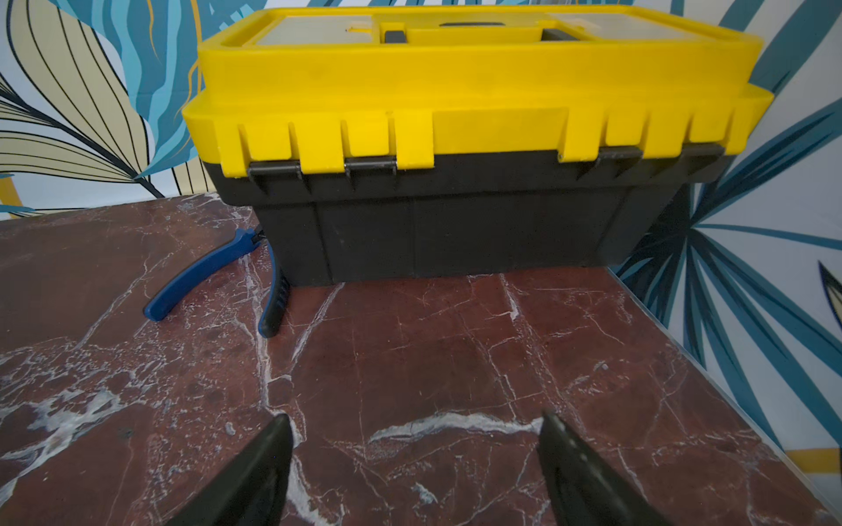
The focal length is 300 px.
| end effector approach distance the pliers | 0.214 m. |
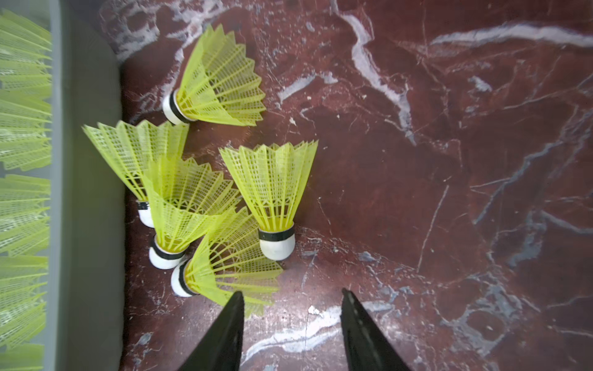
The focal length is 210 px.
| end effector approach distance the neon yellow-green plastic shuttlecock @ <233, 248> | 0.066 m. |
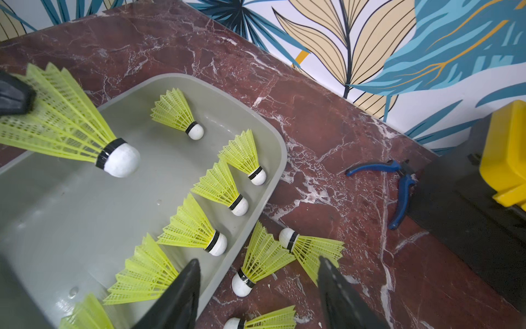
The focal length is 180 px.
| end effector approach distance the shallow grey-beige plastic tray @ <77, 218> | 0.120 m. |
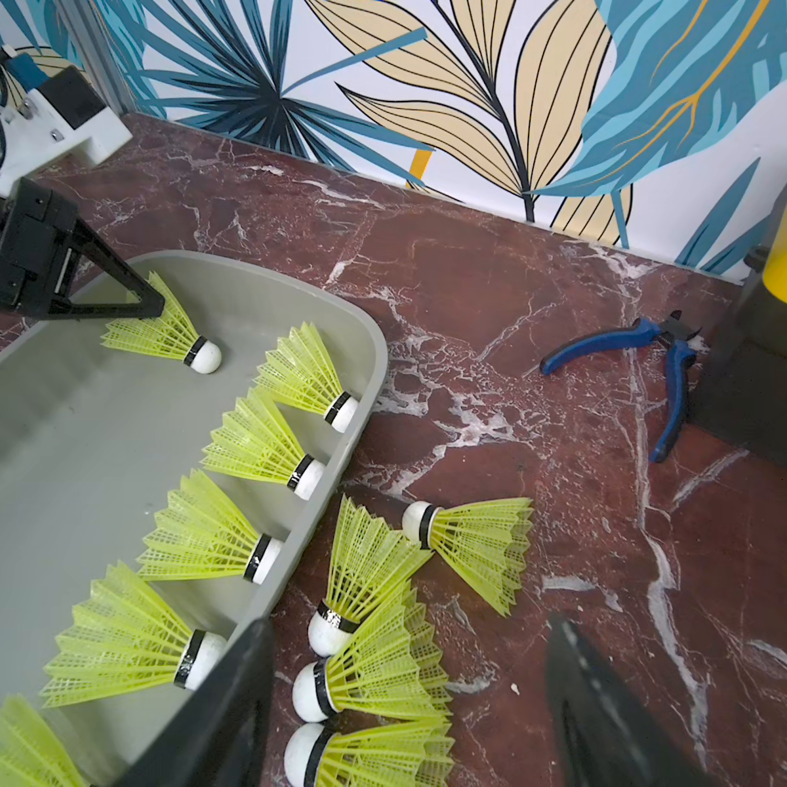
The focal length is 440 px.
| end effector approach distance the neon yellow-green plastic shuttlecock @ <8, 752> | 0.046 m. |
